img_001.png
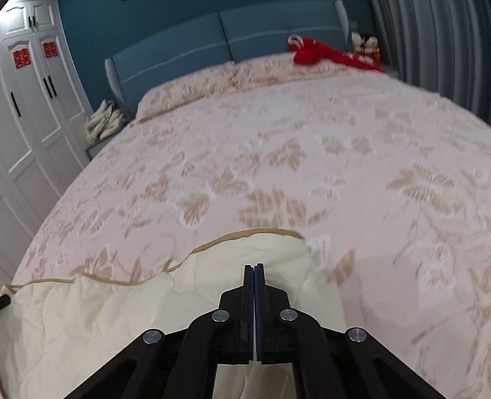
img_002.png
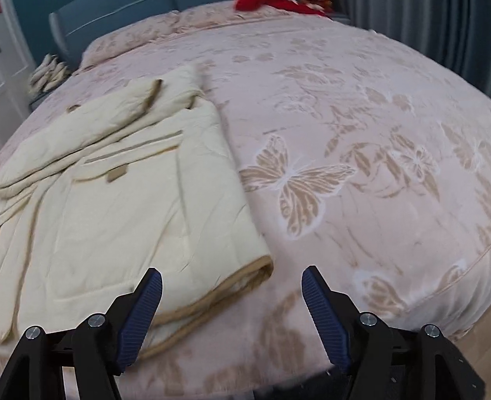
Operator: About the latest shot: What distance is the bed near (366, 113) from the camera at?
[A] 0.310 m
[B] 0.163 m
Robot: A
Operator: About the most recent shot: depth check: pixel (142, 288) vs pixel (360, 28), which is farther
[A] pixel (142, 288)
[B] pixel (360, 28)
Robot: B
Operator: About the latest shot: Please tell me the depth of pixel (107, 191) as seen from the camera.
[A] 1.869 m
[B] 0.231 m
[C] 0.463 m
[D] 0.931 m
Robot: B
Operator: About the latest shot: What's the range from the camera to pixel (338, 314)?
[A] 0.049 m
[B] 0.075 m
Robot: B
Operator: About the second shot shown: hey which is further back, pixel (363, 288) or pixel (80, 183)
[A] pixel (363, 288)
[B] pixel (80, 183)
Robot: B
